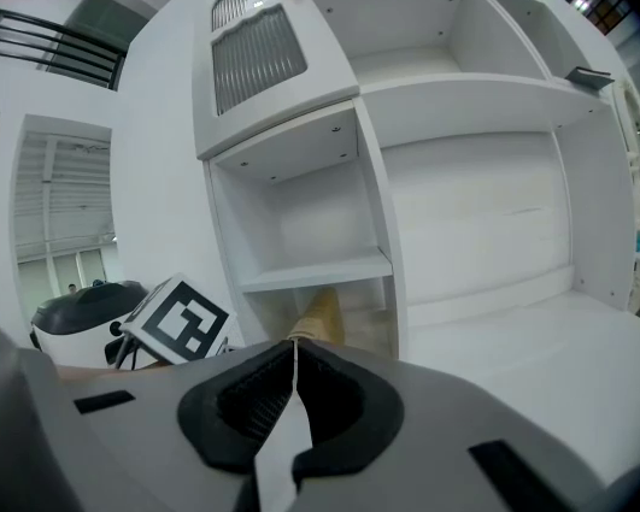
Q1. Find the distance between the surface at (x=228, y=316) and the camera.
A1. 14 centimeters, roughly.

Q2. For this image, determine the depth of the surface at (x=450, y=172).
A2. I'd say 40 centimeters.

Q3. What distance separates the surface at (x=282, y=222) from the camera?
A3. I'd say 51 centimeters.

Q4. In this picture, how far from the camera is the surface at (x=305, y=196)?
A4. Maybe 49 centimeters.

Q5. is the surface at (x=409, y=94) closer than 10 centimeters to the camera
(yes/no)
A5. No.

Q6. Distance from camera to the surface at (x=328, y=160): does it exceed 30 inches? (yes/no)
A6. No.

